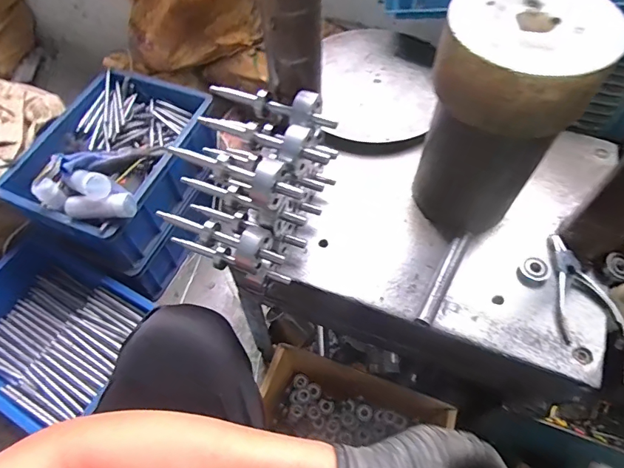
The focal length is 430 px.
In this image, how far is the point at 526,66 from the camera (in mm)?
359

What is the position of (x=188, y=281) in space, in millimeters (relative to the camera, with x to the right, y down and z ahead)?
(-304, 117, 1033)

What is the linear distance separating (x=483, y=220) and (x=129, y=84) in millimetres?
860

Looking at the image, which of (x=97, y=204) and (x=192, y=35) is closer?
(x=97, y=204)

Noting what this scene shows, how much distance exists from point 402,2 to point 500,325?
517 mm

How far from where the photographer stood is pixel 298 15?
17.37 inches

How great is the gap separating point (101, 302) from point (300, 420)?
483mm

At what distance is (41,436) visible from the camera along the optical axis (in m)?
0.341

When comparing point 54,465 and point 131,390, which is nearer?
point 54,465

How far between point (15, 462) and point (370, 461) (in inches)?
11.47

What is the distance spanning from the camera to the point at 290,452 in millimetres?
375

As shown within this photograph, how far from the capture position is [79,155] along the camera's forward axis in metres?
0.800

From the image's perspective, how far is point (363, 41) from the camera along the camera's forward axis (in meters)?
0.777

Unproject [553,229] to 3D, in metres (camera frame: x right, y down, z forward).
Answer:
(0.316, -0.005, 0.572)

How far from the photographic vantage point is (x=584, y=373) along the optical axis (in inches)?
18.64

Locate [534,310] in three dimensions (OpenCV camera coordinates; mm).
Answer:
(266, 92, 515)

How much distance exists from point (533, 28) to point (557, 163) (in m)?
0.300

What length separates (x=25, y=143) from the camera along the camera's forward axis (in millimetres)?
901

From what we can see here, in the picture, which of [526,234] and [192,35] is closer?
[526,234]

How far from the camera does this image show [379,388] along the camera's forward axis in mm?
733

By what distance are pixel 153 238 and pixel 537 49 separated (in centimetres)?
77.5

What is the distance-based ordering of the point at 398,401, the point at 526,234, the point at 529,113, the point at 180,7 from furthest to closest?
the point at 180,7 → the point at 398,401 → the point at 526,234 → the point at 529,113

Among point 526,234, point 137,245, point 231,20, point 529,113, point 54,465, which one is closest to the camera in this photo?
point 54,465
